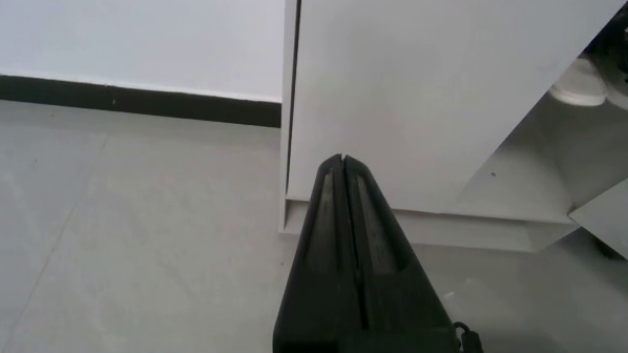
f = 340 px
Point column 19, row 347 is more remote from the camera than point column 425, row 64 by 15 cm.
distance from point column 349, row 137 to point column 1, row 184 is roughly 57 cm
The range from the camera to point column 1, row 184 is 53 cm.
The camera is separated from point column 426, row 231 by 55 cm.
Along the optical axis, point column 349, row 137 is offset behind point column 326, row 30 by 9 cm.
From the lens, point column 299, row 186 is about 41 cm away.
